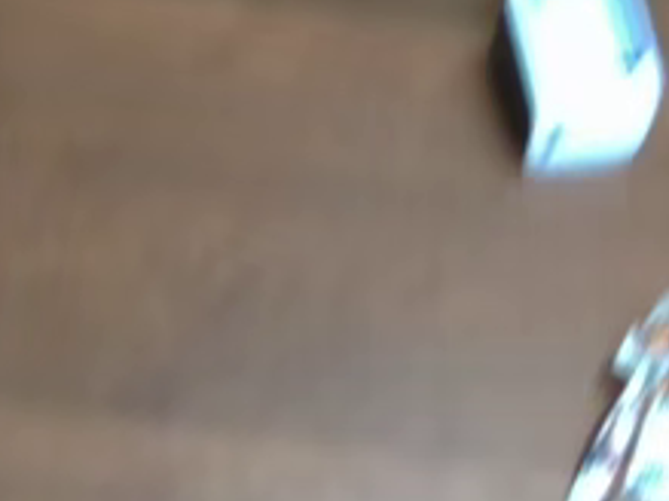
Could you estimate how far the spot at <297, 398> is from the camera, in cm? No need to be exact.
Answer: The depth is 58 cm.
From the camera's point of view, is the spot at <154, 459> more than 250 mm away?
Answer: Yes
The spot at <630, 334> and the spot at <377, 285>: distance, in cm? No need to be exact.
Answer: Looks like 16 cm.
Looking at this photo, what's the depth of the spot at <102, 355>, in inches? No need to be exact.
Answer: Close to 23 in.
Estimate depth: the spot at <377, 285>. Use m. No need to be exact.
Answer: It's 0.64 m away.
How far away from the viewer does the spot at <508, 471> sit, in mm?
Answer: 570 mm or so.
